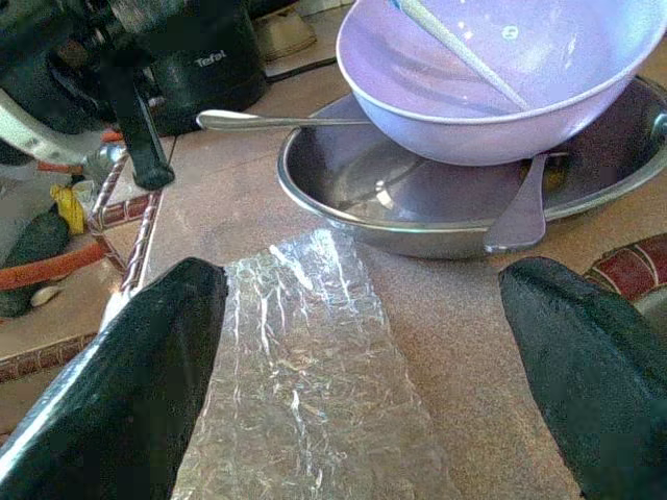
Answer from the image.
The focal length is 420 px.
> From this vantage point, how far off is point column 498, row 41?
23.2 cm
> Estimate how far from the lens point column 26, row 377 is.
37.0 cm
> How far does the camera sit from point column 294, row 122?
23.0 cm
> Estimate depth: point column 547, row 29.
22.4 cm
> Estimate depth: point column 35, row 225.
48.3 cm
